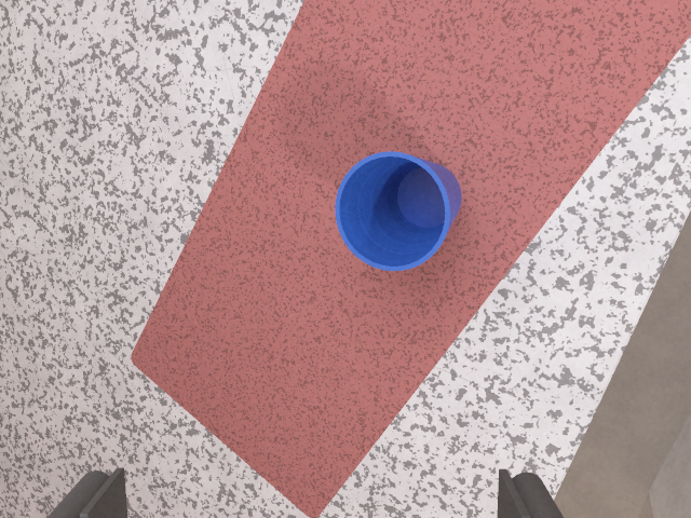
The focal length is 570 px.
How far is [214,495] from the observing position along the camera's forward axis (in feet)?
1.94

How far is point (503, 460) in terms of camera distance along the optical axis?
18.28 inches

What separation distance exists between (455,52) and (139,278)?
364mm

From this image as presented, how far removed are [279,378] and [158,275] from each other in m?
0.16

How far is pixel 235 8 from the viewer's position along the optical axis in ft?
1.55

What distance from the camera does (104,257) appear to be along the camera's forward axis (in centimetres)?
58.2

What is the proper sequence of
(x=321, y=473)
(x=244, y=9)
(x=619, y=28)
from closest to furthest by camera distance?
(x=619, y=28) < (x=244, y=9) < (x=321, y=473)

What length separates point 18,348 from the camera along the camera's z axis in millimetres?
658

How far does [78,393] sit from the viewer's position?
2.087 ft

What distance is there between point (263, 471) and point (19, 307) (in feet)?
1.10

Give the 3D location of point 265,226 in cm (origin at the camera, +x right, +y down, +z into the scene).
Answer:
(-7.0, -2.9, 50.4)

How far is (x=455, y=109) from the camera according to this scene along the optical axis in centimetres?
42.3

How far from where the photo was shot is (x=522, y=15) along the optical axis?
15.52 inches

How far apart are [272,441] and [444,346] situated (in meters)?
0.20

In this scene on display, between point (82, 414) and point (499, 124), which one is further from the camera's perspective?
point (82, 414)

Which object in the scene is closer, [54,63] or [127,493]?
[54,63]

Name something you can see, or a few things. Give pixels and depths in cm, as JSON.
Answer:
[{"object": "cup", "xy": [396, 209], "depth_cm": 44.5}]

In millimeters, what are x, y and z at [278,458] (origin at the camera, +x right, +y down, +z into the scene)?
(-64, 190, 549)
